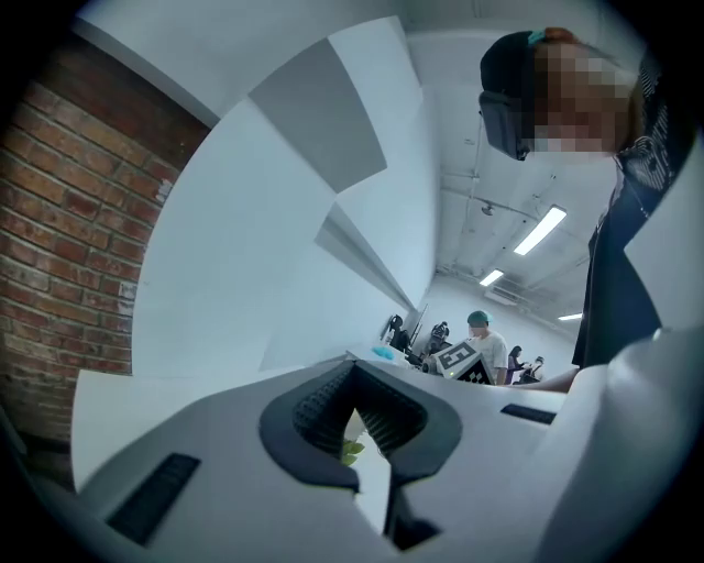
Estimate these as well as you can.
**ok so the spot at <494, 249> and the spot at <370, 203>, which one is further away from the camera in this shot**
the spot at <494, 249>

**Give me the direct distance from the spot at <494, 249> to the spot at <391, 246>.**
2.98m

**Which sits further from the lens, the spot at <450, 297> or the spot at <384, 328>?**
the spot at <450, 297>

